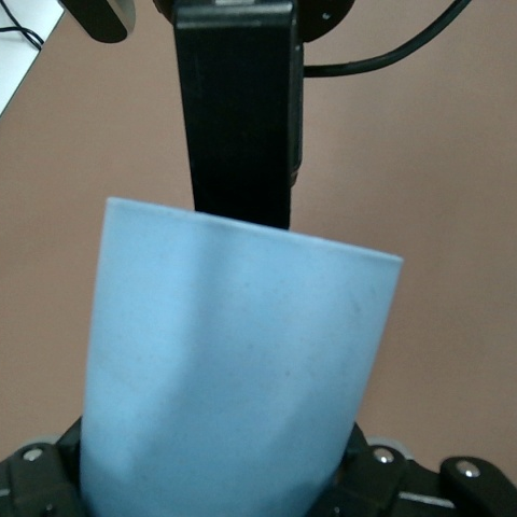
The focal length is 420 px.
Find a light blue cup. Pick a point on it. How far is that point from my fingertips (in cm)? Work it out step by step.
Where the fingertips would meet: at (219, 420), depth: about 16.4 cm
Light blue cup: at (236, 331), depth: about 8.4 cm
Ahead = object depth - fingertip depth = 8.4 - 16.4 = -8.0 cm
Right of the fingertips: about 0.8 cm
Down from the fingertips: about -4.9 cm
Straight-line distance = sqrt(ahead^2 + right^2 + down^2) = sqrt((-8.0)^2 + 0.8^2 + (-4.9)^2) = 9.4 cm
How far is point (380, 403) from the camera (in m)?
0.527
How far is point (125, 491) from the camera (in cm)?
9.5
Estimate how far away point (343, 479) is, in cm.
9.7
